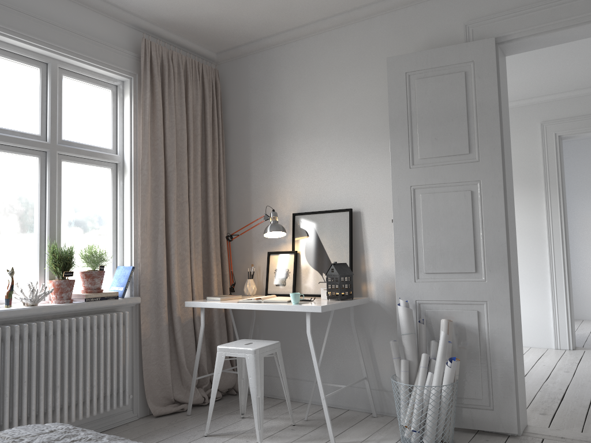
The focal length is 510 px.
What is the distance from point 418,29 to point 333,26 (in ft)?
2.16

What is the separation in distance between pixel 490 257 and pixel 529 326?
3.22 m

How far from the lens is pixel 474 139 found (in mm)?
3102

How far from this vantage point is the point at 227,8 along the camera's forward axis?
11.6 feet

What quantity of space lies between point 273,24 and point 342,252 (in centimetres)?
177

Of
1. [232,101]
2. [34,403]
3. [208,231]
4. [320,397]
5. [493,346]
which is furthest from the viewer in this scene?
[232,101]

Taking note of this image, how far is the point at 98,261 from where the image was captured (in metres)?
3.25

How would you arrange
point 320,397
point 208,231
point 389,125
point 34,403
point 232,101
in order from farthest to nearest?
point 232,101 > point 208,231 > point 320,397 > point 389,125 > point 34,403

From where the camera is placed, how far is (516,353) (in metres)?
2.98

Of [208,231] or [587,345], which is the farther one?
[587,345]

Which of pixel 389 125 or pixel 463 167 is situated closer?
pixel 463 167

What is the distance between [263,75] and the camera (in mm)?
4112

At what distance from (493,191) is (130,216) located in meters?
2.37

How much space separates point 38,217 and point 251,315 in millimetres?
1727

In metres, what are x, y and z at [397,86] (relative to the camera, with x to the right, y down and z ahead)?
(0.66, -0.86, 3.31)

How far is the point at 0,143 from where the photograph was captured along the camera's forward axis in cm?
291

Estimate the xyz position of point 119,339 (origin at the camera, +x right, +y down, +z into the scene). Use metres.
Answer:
(-1.12, 0.76, 3.26)

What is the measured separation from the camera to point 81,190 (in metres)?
3.37

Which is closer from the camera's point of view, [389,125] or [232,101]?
[389,125]

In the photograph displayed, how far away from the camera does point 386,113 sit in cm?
351

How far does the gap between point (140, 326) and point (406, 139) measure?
7.17ft

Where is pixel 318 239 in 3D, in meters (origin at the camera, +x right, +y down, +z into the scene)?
(0.17, 0.14, 3.68)

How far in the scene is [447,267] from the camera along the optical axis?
10.2ft
